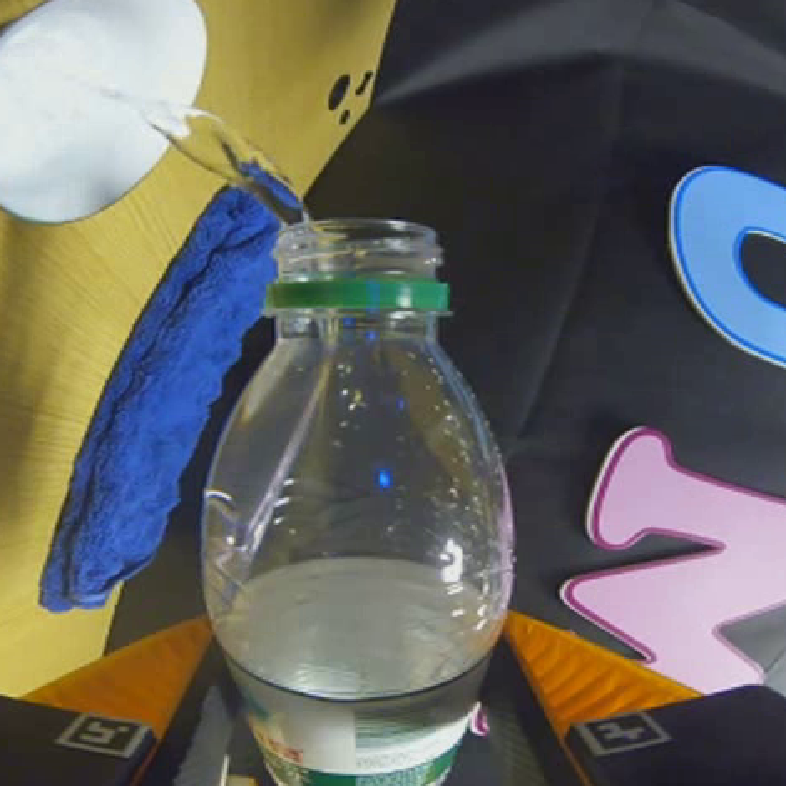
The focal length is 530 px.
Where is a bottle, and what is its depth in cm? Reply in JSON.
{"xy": [360, 499], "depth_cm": 9.2}
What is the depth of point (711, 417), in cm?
41.5
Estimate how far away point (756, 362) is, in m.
0.397
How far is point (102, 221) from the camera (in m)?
0.193
